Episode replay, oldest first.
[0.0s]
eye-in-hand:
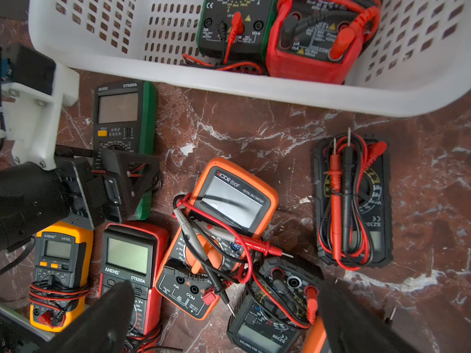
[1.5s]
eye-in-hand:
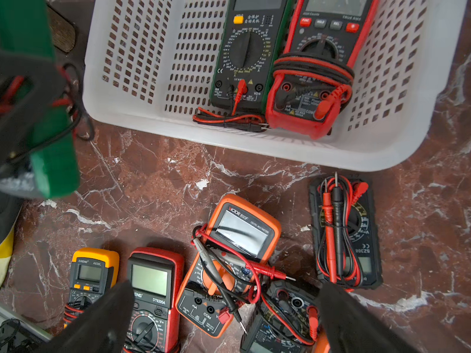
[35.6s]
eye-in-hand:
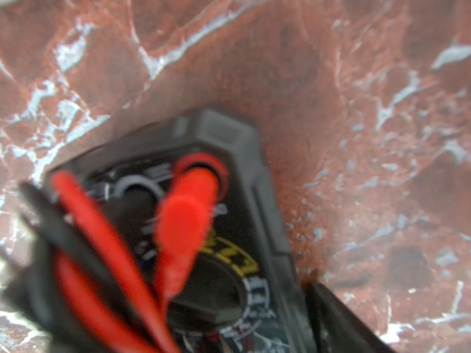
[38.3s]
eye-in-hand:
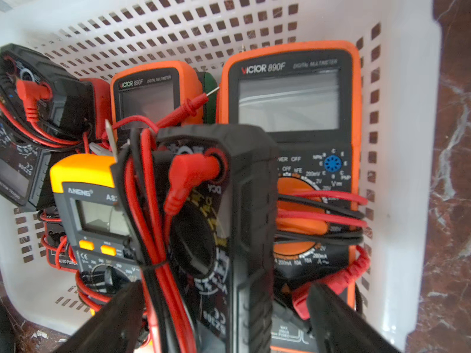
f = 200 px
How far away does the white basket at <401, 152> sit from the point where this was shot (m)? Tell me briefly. Roughly 0.101 metres.
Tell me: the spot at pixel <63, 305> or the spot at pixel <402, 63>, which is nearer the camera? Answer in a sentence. Pretty sure it's the spot at pixel <402, 63>.
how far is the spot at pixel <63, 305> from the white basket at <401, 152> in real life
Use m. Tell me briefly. About 0.309 metres apart.
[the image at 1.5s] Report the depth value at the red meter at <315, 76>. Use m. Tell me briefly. Looks like 0.201 metres.
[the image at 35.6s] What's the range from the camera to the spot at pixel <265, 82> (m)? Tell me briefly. Roughly 0.065 metres from the viewpoint.
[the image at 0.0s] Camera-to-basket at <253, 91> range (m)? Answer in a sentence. The camera is 0.135 metres from the basket at <253, 91>.
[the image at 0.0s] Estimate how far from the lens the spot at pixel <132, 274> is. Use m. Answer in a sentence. The camera is 0.244 metres from the spot at pixel <132, 274>.
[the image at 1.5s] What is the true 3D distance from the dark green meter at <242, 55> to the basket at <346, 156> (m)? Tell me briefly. Approximately 0.179 metres.
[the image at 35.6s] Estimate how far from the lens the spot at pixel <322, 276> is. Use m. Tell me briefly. Maybe 0.095 metres.
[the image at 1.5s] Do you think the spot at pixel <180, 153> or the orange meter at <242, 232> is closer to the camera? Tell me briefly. The orange meter at <242, 232>.
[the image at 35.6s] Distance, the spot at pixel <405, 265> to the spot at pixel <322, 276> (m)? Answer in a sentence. I'd say 0.035 metres.
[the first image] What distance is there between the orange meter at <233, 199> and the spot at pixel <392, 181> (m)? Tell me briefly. Roughly 0.167 metres in a straight line.
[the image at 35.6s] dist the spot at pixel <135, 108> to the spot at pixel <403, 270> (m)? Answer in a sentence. The distance is about 0.128 metres.
